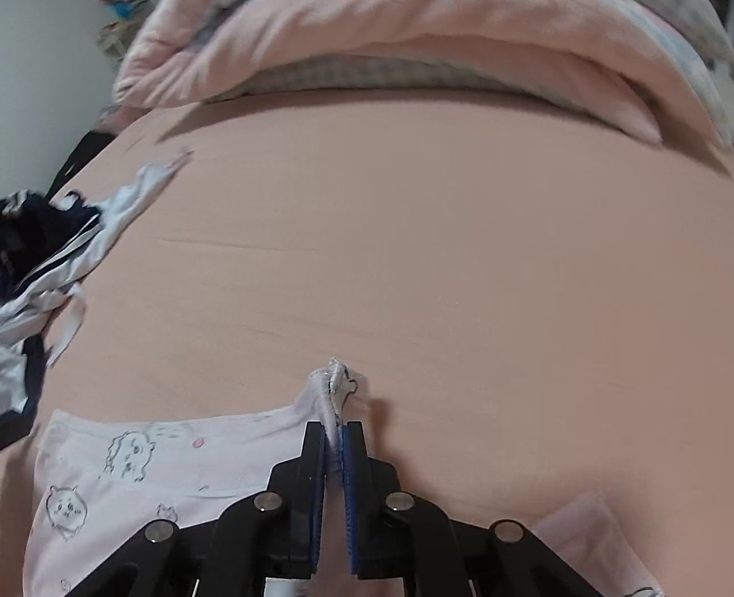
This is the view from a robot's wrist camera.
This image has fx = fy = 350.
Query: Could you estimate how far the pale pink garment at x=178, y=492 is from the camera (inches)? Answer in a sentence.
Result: The pale pink garment at x=178, y=492 is at a depth of 5.5 inches.
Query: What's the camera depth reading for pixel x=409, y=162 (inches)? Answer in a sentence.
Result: From the lens, pixel x=409, y=162 is about 11.4 inches away.
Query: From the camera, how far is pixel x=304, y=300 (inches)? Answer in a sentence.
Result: Pixel x=304, y=300 has a depth from the camera of 8.4 inches.
